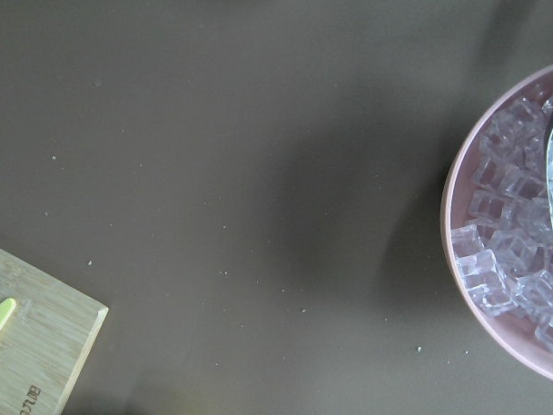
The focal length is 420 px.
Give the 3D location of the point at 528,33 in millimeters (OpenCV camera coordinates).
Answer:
(205, -142, 335)

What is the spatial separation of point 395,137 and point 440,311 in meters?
0.146

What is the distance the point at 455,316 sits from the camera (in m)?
0.338

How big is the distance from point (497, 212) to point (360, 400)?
18.5cm

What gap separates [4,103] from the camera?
0.387 meters

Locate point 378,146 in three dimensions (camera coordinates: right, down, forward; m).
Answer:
(0.085, -0.051, 0.347)

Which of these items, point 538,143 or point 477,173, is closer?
point 538,143

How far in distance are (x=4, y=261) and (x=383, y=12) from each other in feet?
1.283

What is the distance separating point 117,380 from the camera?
0.370 meters

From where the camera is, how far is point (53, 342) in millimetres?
364

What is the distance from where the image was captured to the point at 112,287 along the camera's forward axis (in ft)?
1.221

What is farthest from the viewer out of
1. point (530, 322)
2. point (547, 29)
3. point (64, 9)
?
point (64, 9)

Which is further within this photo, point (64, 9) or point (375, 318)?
point (64, 9)

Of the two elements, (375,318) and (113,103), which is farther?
(113,103)

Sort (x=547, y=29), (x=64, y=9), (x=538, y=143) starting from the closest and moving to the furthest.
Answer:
(x=538, y=143) < (x=547, y=29) < (x=64, y=9)

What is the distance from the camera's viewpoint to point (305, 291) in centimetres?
35.2

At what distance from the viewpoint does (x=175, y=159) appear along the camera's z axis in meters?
0.367

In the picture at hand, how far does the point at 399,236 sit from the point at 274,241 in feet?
0.340

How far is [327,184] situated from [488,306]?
0.491 feet

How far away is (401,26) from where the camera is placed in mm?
347

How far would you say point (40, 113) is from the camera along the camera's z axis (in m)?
0.383

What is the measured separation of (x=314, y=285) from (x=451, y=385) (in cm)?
13.5

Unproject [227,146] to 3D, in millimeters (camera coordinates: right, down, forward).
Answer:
(-42, -52, 362)
